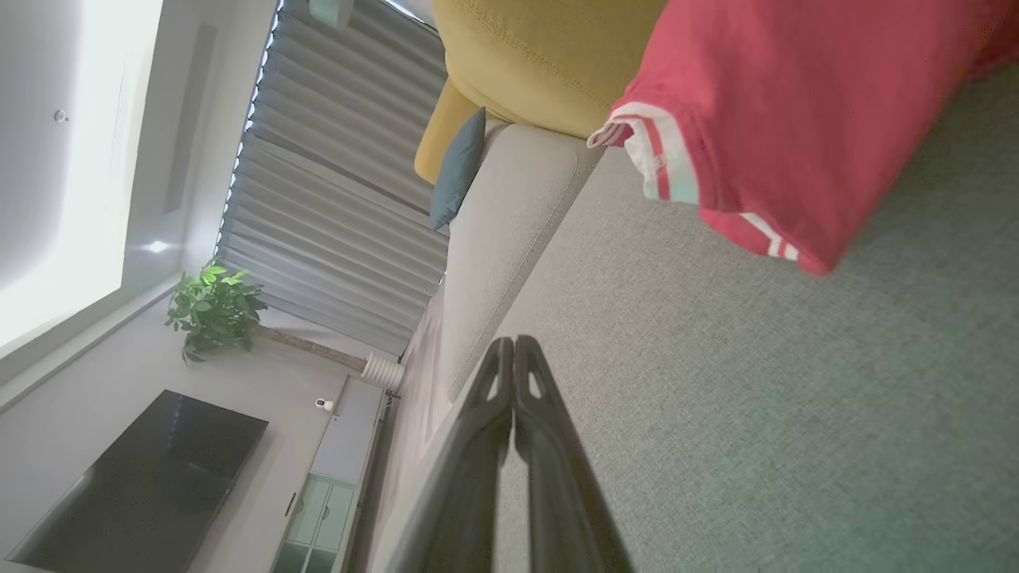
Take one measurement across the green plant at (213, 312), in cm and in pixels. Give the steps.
Actual size: about 72.1 cm
Edge pixels: (178, 331), (260, 288)
Size in pixels = sqrt((260 - 178)^2 + (331 - 288)^2) = 93 px
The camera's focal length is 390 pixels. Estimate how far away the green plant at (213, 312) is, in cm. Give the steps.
Distance = focal length * actual size / size in pixels = 390 * 72.1 / 93 = 302.4 cm
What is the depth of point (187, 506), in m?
2.152
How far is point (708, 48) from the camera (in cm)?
14.1
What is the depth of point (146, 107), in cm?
249.6
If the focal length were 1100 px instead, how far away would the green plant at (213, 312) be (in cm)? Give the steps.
Distance = focal length * actual size / size in pixels = 1100 * 72.1 / 93 = 852.8 cm
